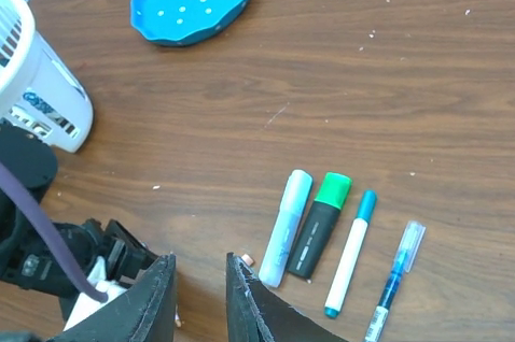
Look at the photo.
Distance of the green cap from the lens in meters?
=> 0.40
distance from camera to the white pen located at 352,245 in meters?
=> 0.38
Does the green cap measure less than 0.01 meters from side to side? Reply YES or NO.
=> NO
